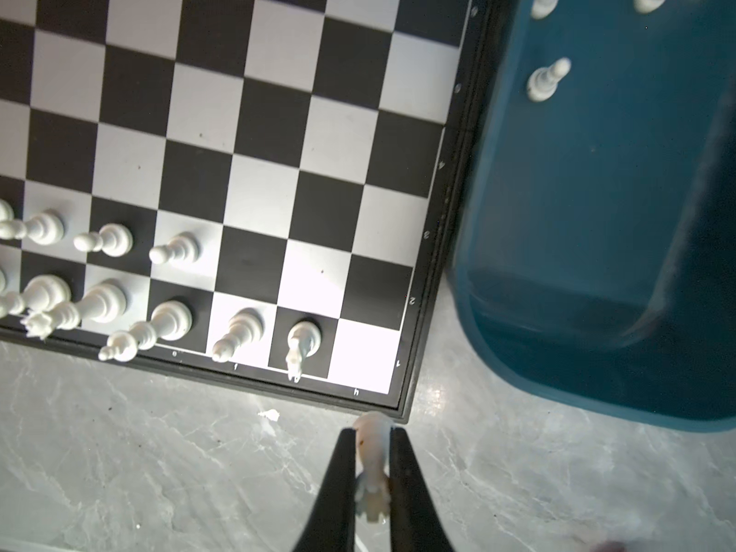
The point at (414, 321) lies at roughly 7 in from the camera.
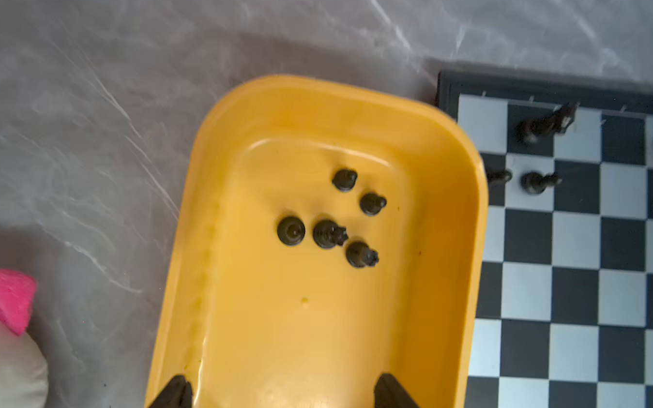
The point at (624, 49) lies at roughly 12 in from the camera.
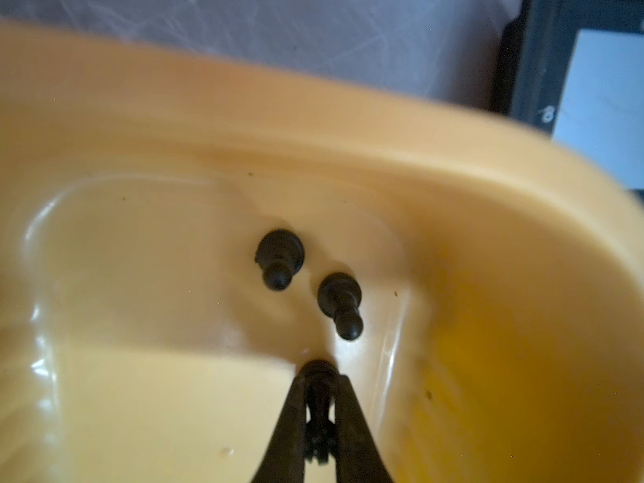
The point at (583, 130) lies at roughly 3 in from the camera.
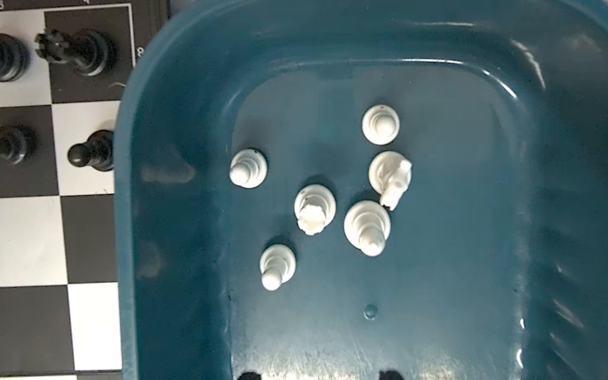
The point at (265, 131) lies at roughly 7 in from the camera.
